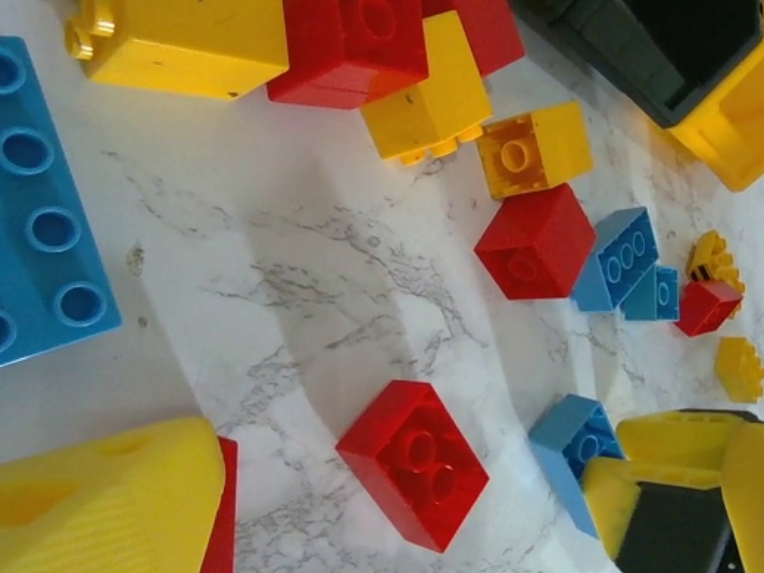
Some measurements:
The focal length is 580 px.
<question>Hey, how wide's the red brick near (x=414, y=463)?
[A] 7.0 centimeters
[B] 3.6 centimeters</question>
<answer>[B]</answer>
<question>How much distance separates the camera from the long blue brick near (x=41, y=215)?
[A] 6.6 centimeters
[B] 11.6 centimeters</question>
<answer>[B]</answer>
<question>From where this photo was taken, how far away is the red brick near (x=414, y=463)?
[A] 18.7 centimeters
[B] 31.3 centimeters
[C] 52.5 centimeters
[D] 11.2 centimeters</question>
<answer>[A]</answer>
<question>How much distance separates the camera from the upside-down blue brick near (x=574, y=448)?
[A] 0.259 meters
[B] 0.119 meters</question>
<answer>[A]</answer>
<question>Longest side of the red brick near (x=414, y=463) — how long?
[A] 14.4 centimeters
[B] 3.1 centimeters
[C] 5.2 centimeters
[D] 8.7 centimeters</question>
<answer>[C]</answer>
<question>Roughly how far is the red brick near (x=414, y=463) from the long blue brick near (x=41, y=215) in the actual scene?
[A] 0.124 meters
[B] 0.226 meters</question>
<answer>[A]</answer>
